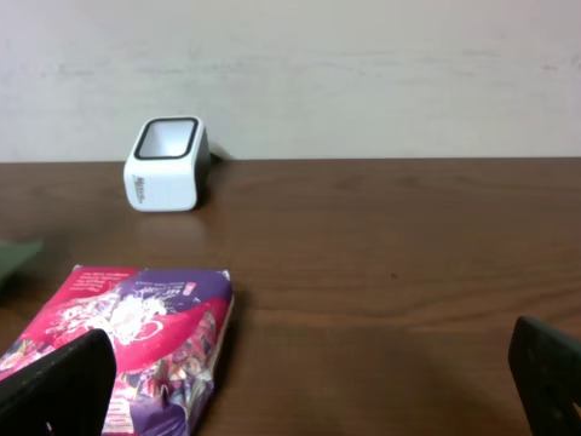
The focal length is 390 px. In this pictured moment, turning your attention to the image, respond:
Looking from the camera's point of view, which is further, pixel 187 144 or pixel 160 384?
pixel 187 144

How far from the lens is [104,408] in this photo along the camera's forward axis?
92 millimetres

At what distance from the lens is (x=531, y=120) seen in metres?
0.547

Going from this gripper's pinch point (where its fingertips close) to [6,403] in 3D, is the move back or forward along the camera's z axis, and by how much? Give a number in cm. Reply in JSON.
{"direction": "back", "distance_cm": 3.1}

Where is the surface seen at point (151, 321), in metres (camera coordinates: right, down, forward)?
(-0.088, 0.066, 0.252)

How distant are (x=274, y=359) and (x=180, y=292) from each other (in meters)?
0.086

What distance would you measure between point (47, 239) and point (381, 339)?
1.287 feet

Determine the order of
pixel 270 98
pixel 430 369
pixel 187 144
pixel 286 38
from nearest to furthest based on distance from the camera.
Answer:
pixel 430 369, pixel 187 144, pixel 286 38, pixel 270 98

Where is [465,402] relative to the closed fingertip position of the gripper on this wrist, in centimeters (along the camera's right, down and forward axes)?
(11.2, 8.7, 15.8)

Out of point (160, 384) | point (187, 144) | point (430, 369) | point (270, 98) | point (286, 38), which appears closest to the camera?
point (160, 384)

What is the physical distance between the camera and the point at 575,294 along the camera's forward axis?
12.87 inches

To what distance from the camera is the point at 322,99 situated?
0.569 m

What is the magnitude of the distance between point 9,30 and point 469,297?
2.280 ft

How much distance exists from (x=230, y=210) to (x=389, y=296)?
9.20 inches

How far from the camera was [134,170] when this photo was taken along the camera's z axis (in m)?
0.474

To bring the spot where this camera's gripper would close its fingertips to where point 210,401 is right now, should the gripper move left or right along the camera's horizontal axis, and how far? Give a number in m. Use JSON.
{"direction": "left", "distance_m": 0.058}

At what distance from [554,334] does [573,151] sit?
24.21 inches

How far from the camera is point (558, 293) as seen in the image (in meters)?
0.330

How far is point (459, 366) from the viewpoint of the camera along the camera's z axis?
277 mm

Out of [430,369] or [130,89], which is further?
[130,89]

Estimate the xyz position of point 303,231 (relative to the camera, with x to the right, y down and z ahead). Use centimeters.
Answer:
(1.5, 1.5, 43.9)

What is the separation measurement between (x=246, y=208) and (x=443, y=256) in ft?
0.784

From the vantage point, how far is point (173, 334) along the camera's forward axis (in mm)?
247

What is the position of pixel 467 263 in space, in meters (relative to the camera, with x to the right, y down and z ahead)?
(0.172, 0.044, 0.373)

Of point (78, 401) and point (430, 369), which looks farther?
point (430, 369)

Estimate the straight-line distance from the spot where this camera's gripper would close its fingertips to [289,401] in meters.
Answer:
0.191

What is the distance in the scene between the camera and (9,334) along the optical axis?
13.20 inches
